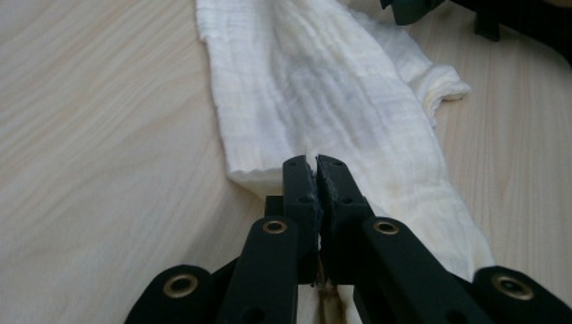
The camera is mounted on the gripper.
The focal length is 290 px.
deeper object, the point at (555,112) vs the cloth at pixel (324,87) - the point at (555,112)
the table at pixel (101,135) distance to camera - 13.7 cm
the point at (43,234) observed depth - 11.2 cm
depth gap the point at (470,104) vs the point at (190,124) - 5.6 cm
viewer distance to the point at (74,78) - 14.9 cm
